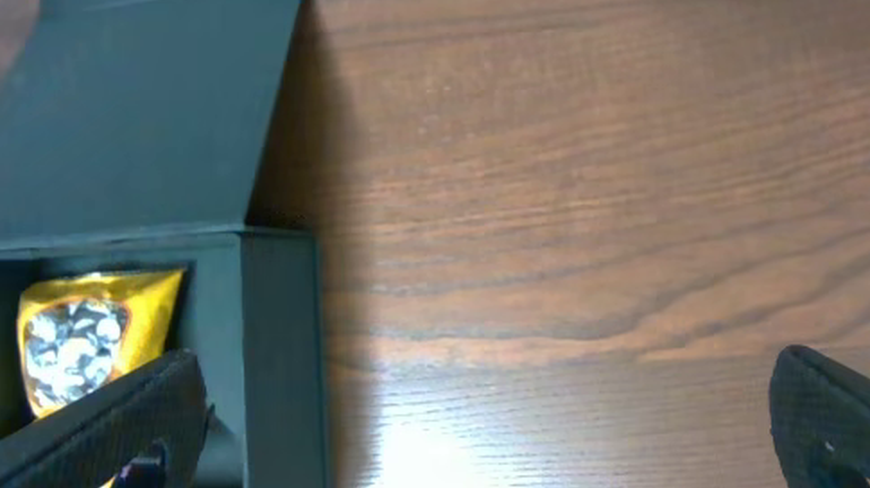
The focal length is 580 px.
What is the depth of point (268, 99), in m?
0.31
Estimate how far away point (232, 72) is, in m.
0.33
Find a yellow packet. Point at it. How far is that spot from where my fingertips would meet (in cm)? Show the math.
Where the fingertips would meet: at (477, 394), depth ≈ 9.5 cm
Yellow packet: at (92, 316), depth ≈ 33.2 cm
Forward = object depth − fingertip depth = 33.2 − 9.5 = 23.7 cm
Right of the fingertips ≈ -22.2 cm
Down from the fingertips ≈ 4.4 cm
Total distance = √(forward² + right² + down²) = √(23.7² + (-22.2)² + 4.4²) = 32.8 cm
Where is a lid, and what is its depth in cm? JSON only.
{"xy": [112, 153], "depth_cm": 31.4}
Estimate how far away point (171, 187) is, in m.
0.29
